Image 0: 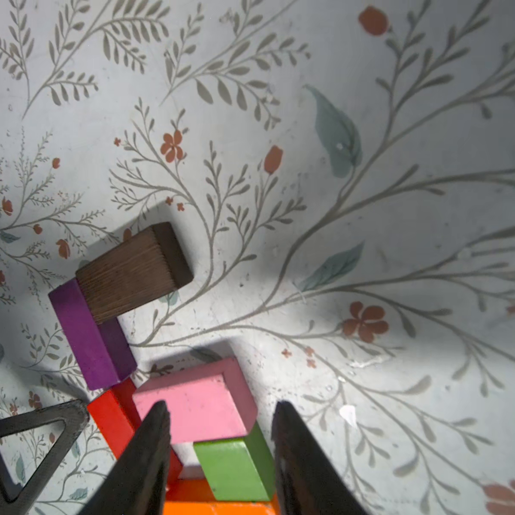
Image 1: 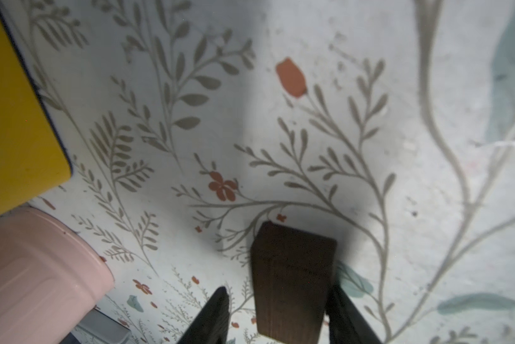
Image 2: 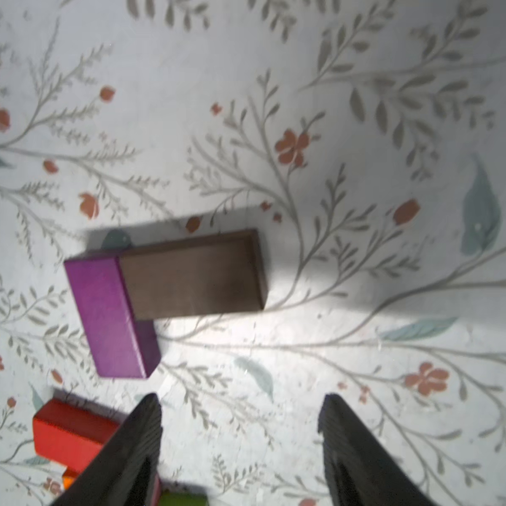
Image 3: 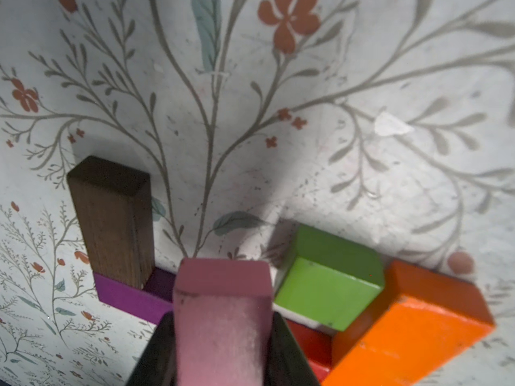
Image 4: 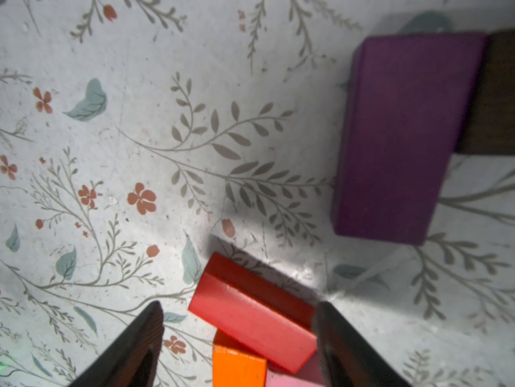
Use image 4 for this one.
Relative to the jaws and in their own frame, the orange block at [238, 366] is 0.2 cm to the left, 3.9 cm down and 0.0 cm back.
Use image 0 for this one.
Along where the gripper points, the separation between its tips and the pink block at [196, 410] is 2.6 cm.
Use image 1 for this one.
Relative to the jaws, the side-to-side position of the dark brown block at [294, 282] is 0.3 cm to the right.
